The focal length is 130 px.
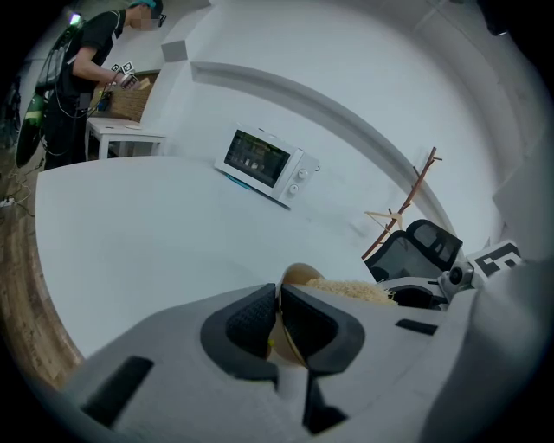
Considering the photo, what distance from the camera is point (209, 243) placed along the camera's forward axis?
21.0cm

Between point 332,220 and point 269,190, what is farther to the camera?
point 332,220

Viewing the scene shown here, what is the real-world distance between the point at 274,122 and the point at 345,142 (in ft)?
1.821

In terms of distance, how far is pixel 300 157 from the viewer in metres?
0.491

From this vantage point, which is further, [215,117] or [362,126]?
[215,117]

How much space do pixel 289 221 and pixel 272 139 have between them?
1.129ft

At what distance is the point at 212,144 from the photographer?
3.120 feet

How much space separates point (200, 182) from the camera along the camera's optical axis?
1.269 feet

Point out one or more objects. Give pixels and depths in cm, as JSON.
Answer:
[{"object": "scrubber", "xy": [346, 291], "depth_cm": 11.2}]

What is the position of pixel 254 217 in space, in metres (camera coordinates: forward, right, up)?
(0.376, -0.064, 0.010)

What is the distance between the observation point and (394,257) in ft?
2.022

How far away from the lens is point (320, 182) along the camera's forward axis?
957 mm

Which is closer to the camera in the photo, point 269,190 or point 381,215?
point 269,190

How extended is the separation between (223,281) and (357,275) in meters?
0.415

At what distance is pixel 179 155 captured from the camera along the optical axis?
1.008m

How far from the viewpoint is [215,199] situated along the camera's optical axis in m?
0.348

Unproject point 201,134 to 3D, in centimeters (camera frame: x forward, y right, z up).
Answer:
(92.8, -66.2, 76.0)

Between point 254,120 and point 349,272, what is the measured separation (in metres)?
1.138
